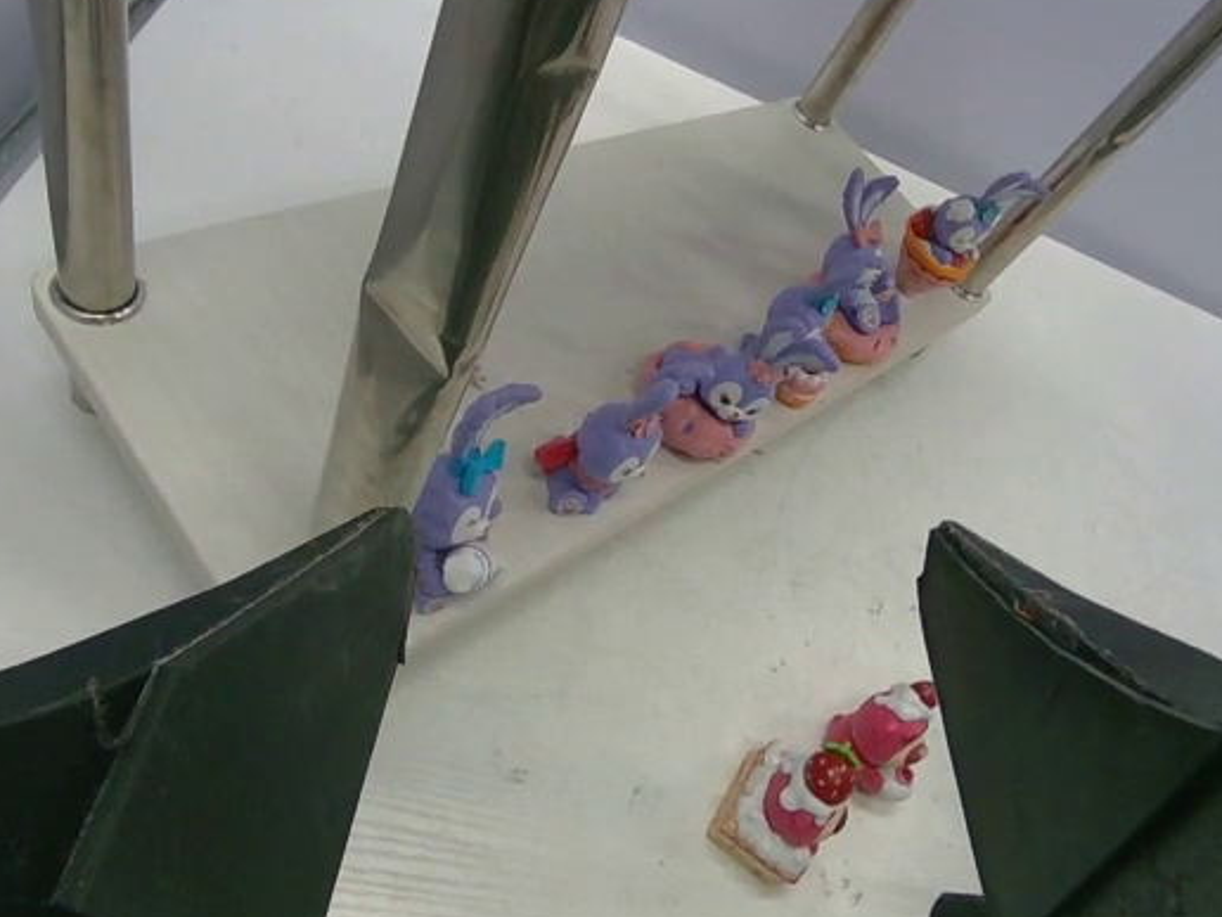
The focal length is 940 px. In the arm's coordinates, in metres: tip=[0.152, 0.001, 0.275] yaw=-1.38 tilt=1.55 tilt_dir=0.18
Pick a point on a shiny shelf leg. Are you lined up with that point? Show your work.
Shiny shelf leg: pixel (524, 34)
Going straight down, the gripper lands at: (375, 872)
Error right in the picture ~ -0.043 m, ignoring height (the point only appears right of the landing spot because of the viewpoint)
Error up in the picture ~ 0.045 m
Picture right, in the arm's axes = (cos(yaw), sin(yaw)) = (cos(-1.38), sin(-1.38)) = (0.190, -0.982)
Picture up, in the arm's axes = (-sin(yaw), cos(yaw)) = (0.982, 0.190)
Move = error right * picture right + error up * picture up = -0.043 * (0.190, -0.982) + 0.045 * (0.982, 0.190) = (0.036, 0.051) m
Goal = tip + move = (0.152, 0.001) + (0.036, 0.051) = (0.188, 0.052) m
Length of the move = sqrt(0.036**2 + 0.051**2) = 0.062 m
Lined up (within 0.02 m)? 0.062 >= 0.02, so no
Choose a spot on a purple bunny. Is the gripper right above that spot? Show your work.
Purple bunny: pixel (455, 508)
Going straight down, the gripper lands at: (375, 872)
Error right in the picture ~ -0.013 m, ignoring height (the point only appears right of the landing spot because of the viewpoint)
Error up in the picture ~ 0.089 m
Picture right, in the arm's axes = (cos(yaw), sin(yaw)) = (cos(-1.38), sin(-1.38)) = (0.190, -0.982)
Picture up, in the arm's axes = (-sin(yaw), cos(yaw)) = (0.982, 0.190)
Move = error right * picture right + error up * picture up = -0.013 * (0.190, -0.982) + 0.089 * (0.982, 0.190) = (0.085, 0.030) m
Goal = tip + move = (0.152, 0.001) + (0.085, 0.030) = (0.237, 0.031) m
Length of the move = sqrt(0.085**2 + 0.030**2) = 0.090 m
Lined up (within 0.02 m)? 0.090 >= 0.02, so no
